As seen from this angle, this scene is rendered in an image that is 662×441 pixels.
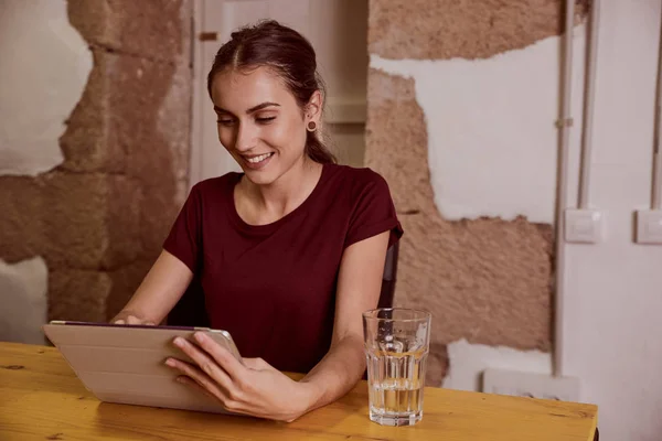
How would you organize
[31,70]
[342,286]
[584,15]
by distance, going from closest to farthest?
[342,286] → [584,15] → [31,70]

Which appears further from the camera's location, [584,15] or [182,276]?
[584,15]

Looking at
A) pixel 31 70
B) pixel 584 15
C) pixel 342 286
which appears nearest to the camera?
pixel 342 286

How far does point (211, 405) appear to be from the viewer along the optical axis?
37.8 inches

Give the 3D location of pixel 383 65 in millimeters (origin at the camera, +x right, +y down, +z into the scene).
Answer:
(146, -432, 2043)

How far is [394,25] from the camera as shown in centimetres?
203

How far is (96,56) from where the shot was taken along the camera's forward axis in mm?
2240

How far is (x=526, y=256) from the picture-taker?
6.43ft

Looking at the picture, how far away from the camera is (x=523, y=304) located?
1971 millimetres

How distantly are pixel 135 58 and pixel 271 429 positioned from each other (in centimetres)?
174

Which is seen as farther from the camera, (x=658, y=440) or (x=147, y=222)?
(x=147, y=222)

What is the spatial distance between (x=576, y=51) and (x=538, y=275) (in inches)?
23.2

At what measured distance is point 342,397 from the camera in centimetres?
106

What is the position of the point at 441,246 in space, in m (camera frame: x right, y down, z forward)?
(0.31, 0.07, 2.02)

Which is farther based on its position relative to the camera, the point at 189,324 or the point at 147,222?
the point at 147,222

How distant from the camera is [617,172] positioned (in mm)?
1871

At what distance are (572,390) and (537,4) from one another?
3.34 feet

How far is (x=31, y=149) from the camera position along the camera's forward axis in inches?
91.1

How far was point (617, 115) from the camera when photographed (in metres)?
1.86

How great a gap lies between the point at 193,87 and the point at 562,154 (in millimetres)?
1353

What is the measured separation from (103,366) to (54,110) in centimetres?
155

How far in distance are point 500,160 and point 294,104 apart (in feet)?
2.43

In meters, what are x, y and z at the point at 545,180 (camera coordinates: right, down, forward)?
(0.57, -0.11, 1.94)
